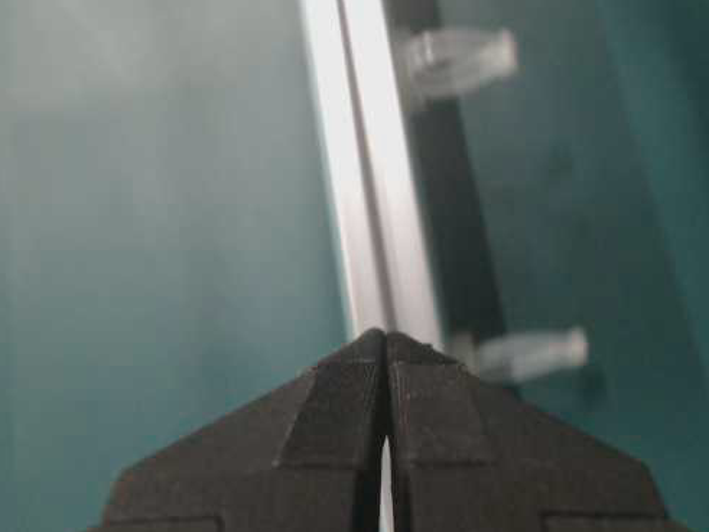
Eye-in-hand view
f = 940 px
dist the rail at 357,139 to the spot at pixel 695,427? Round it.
16 cm

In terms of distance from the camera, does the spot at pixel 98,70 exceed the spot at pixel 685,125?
Yes

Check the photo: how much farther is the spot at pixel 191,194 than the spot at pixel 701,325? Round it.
6 cm

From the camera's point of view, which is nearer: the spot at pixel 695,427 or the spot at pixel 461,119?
The spot at pixel 695,427

